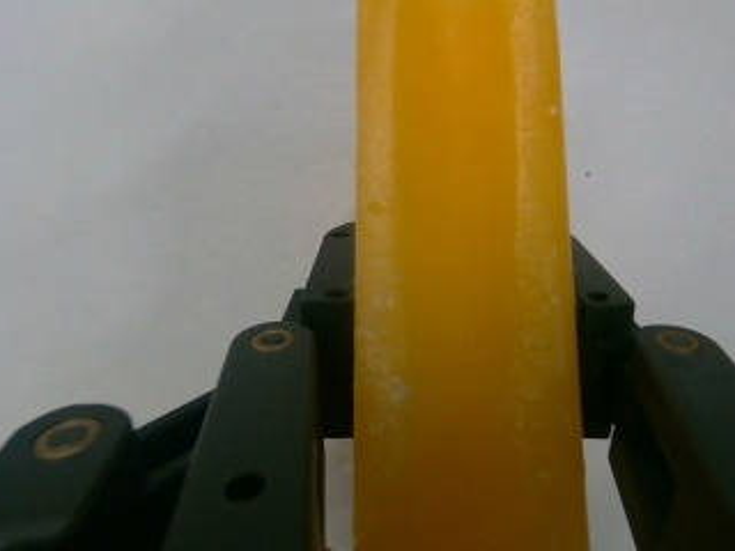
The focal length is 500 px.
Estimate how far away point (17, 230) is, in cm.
13.3
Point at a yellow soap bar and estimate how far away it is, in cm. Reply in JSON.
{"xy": [469, 432], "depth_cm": 7.0}
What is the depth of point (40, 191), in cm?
13.5
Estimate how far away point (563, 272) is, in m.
0.07
